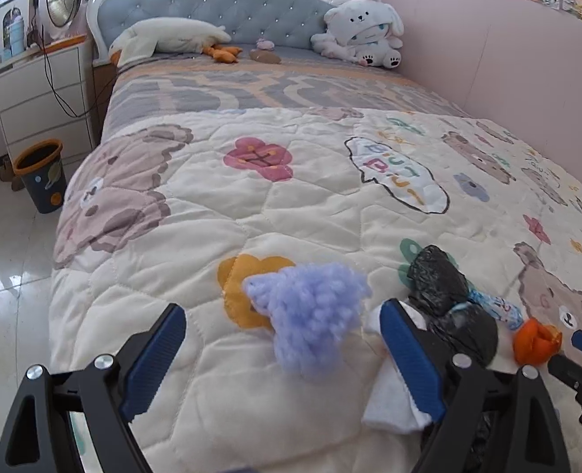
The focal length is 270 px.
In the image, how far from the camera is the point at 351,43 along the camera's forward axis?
1.55m

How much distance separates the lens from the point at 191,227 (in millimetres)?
205

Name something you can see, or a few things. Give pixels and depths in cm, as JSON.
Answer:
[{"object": "pillow", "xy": [172, 36], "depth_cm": 99.7}, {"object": "tissue", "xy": [389, 397], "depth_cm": 12.2}]

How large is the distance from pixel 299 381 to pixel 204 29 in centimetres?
154.7

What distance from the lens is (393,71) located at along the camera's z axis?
1.69 meters

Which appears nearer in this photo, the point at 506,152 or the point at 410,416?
the point at 410,416

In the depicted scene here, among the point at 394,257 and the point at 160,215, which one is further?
the point at 394,257

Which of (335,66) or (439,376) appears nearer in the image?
(439,376)

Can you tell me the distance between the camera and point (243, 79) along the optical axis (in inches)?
28.64

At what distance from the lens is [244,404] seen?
12.2 cm

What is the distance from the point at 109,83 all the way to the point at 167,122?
1443mm

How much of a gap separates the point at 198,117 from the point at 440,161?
0.43 m

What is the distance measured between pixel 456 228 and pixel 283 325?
0.919ft

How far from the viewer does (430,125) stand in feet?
2.14

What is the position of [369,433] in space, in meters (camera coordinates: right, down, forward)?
(0.045, 0.111, 0.119)

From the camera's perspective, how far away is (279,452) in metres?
0.11

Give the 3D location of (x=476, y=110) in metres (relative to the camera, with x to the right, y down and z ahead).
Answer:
(1.176, -0.784, 1.288)

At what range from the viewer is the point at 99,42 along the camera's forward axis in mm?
969
